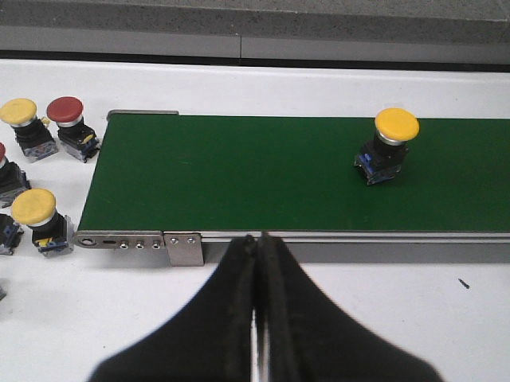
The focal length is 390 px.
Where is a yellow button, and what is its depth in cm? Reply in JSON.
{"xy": [395, 122], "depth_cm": 35.0}
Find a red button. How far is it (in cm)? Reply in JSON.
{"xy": [64, 109], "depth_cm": 42.9}
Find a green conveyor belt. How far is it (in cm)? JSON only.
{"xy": [174, 173], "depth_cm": 39.3}
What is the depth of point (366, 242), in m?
0.38
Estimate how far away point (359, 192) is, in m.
0.39
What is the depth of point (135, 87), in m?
0.56
